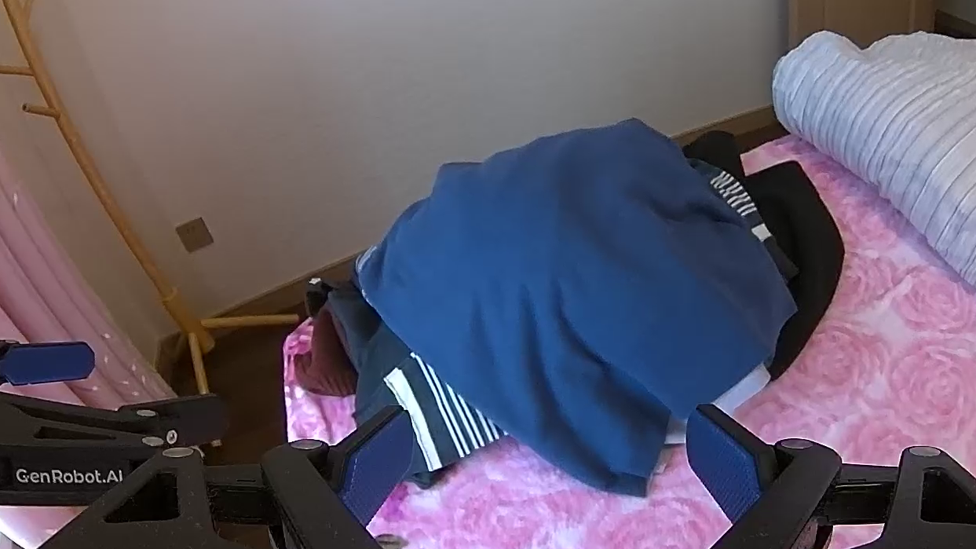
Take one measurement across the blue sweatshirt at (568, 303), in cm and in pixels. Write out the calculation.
Real span ≈ 33.2 cm
Endpoints: (473, 408), (694, 167)
Span in pixels = √((694 - 473)² + (408 - 167)²) = 327 px
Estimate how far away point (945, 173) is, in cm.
58.4
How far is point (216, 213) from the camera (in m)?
1.415
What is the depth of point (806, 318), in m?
0.585
